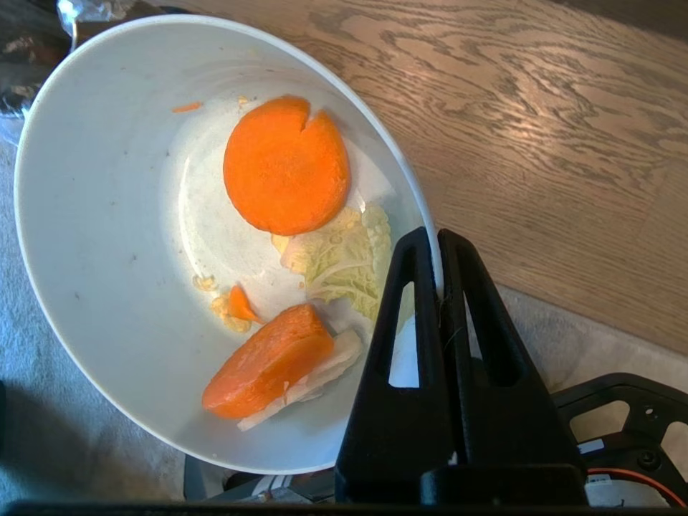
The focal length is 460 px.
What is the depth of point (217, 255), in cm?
16.4
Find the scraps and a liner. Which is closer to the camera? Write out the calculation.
Scraps: pixel (287, 167), depth ≈ 14.2 cm
Liner: pixel (1, 43), depth ≈ 56.6 cm
Comparison: 14.2 < 56.6
Closer to the camera: scraps
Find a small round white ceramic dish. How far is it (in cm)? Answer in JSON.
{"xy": [123, 236], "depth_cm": 15.0}
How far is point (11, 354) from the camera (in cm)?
97.0
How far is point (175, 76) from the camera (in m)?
0.13
